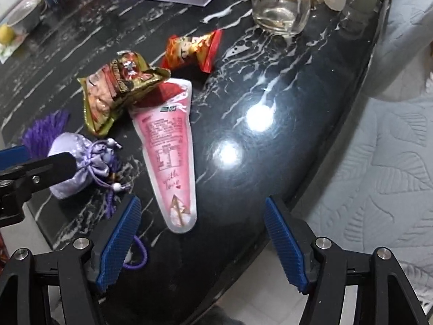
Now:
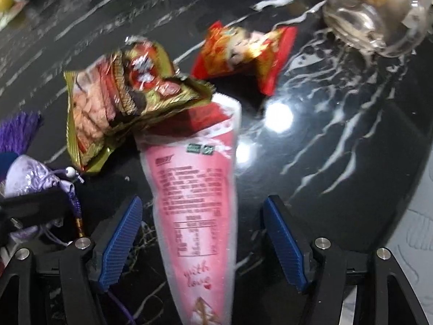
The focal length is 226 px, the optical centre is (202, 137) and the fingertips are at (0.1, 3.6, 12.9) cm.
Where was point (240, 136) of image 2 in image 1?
[192, 101]
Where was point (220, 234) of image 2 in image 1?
[183, 153]
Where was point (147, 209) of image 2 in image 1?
[139, 151]
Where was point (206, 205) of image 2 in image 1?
[173, 137]
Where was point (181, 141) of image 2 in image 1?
[157, 107]
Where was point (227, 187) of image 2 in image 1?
[185, 127]
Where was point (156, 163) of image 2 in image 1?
[142, 122]
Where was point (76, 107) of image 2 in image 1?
[90, 95]
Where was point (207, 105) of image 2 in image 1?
[171, 84]
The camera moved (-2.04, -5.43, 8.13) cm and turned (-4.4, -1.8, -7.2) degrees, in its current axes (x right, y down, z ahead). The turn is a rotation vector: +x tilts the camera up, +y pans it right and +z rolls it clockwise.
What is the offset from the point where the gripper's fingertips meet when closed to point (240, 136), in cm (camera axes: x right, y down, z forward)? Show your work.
Match in image 1: (192, 101)
Lens distortion: small
Without the rotation = (192, 101) rotated by (4.4, 1.8, 7.2) degrees = (205, 82)
Parallax in y = 82 - 136 = -54 px
Pixels from centre = 82 - 137 = -55 px
Depth = (focal length · move down - pixels from centre · move ahead) / parallax = (226 · (-5.43) - (-55) · 8.13) / (-54) = (-1227.18 - (-447.15)) / (-54) = -780.03 / (-54) = 14.4 cm
Right of the camera = (x - centre x) · depth / focal length = (240 - 202) · 14.4 / 226 = 2.4 cm
Down from the camera = (y - centre y) · depth / focal length = (136 - 137) · 14.4 / 226 = -0.1 cm
Offset = (right, down, depth) - fingertips = (2.4, -0.1, 14.4) - (0.1, 3.6, 12.9) = (2.3, -3.7, 1.5) cm
Between the fingers? no
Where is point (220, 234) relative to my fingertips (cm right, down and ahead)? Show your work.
Match in image 1: (183, 153)
Lens distortion: small
Without the rotation = (183, 153) rotated by (4.4, 1.8, 7.2) degrees = (189, 134)
Parallax in y = 134 - 234 = -100 px
Pixels from centre = 134 - 137 = -3 px
Depth = (focal length · move down - pixels from centre · move ahead) / parallax = (226 · (-5.43) - (-3) · 8.13) / (-100) = (-1227.18 - (-24.39)) / (-100) = -1202.79 / (-100) = 12.0 cm
Right of the camera ≈ 1.0 cm
Down from the camera ≈ 5.6 cm
Offset = (right, down, depth) - fingertips = (1.0, 5.6, 12.0) - (0.1, 3.6, 12.9) = (0.9, 2.0, -0.9) cm
Between the fingers? maybe
